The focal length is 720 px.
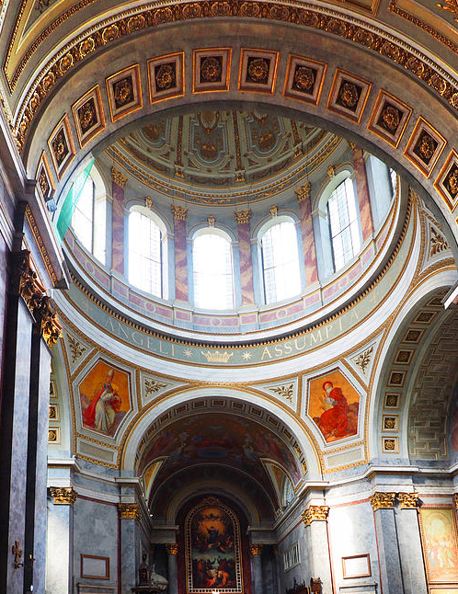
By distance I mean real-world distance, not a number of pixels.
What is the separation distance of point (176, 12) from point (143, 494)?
18.0 metres

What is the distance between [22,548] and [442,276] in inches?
471

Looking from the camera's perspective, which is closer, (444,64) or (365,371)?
(444,64)

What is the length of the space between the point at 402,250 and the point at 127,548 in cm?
1202

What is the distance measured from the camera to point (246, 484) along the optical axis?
1348 inches

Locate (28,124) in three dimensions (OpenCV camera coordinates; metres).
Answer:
(-3.08, -2.65, 11.02)

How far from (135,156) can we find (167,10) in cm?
1383

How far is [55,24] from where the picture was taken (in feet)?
36.6

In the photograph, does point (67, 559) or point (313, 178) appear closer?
point (67, 559)

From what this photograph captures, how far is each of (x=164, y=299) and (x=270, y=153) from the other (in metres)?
7.35

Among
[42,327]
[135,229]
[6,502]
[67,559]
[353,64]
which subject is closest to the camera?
[6,502]

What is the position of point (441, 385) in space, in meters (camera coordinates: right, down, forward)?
(6.33, 2.63, 21.57)

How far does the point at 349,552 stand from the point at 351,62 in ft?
50.0

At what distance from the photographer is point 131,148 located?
2607 cm

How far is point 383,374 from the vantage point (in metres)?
21.5

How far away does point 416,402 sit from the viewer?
2199 centimetres

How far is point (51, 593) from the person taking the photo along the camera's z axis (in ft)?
61.2

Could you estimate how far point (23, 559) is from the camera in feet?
31.5

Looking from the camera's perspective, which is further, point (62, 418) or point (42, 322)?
point (62, 418)

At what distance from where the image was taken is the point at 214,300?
88.1 ft

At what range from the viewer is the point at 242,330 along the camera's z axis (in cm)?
2587

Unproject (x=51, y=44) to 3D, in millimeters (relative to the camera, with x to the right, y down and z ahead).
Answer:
(-2774, -3957, 11225)

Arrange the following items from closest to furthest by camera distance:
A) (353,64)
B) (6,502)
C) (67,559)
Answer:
(6,502) < (353,64) < (67,559)
